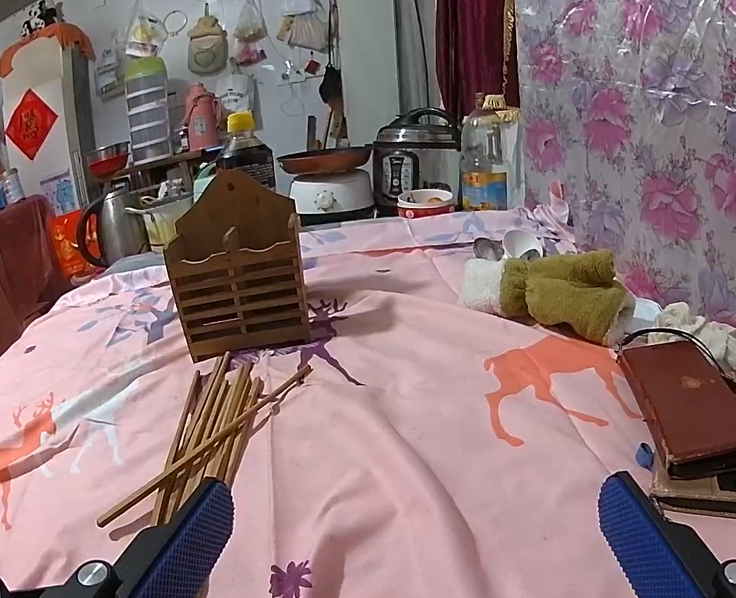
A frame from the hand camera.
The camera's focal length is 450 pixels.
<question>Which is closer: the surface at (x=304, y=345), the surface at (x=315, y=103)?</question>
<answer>surface at (x=304, y=345)</answer>
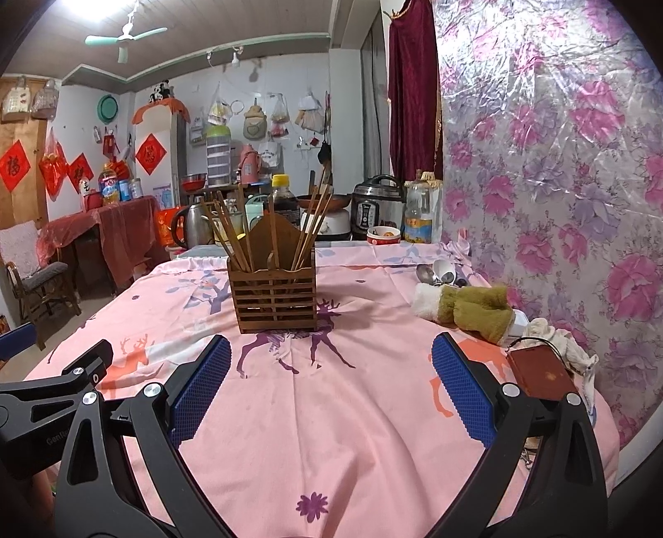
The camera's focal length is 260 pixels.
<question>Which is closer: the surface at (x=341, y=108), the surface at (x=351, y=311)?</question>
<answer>surface at (x=351, y=311)</answer>
